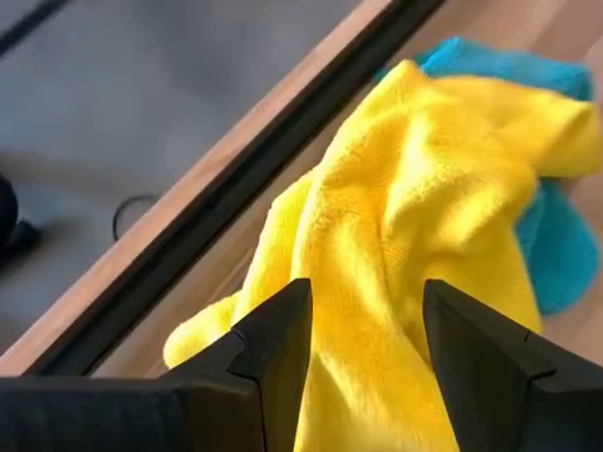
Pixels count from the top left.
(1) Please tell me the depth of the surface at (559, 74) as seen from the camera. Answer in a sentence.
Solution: The surface at (559, 74) sits 0.221 metres from the camera.
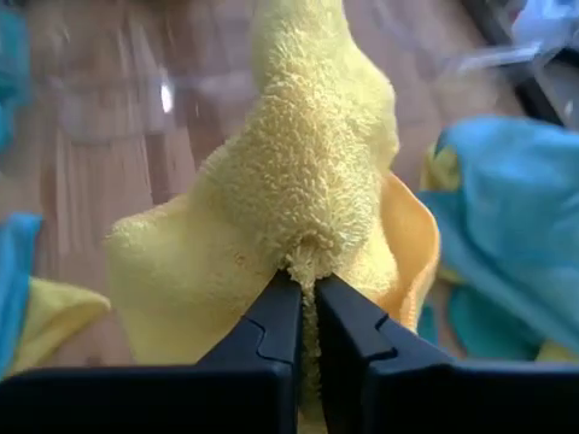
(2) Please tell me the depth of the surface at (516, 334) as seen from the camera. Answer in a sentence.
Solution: The surface at (516, 334) sits 0.329 metres from the camera.
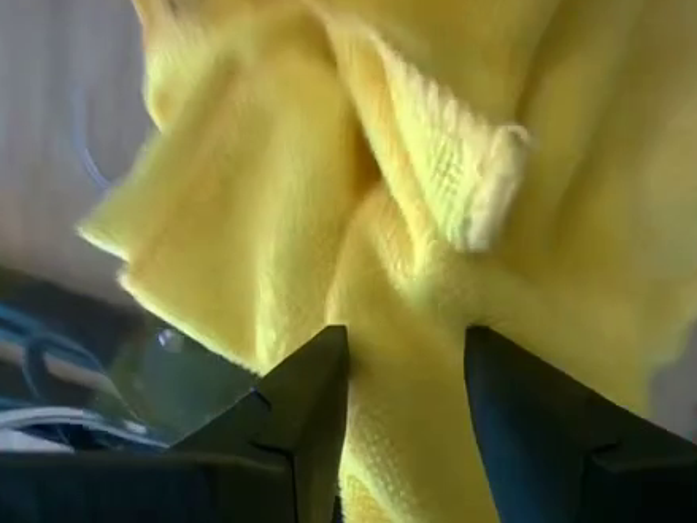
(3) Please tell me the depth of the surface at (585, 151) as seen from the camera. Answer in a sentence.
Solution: The surface at (585, 151) sits 0.131 metres from the camera.
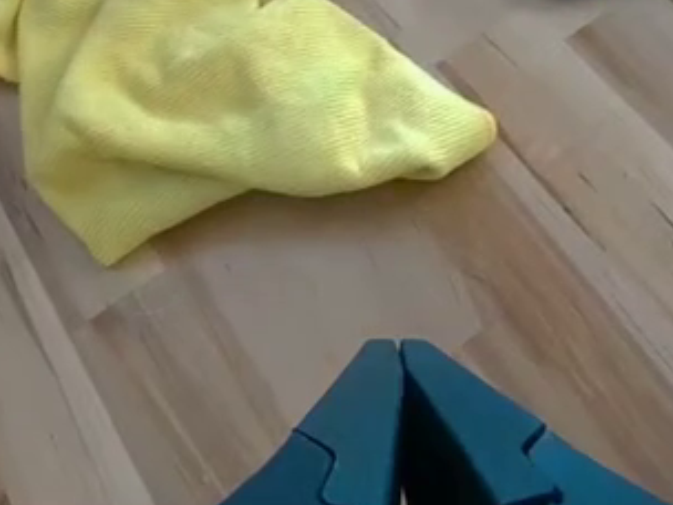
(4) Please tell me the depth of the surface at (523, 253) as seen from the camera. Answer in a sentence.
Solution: The surface at (523, 253) sits 0.256 metres from the camera.
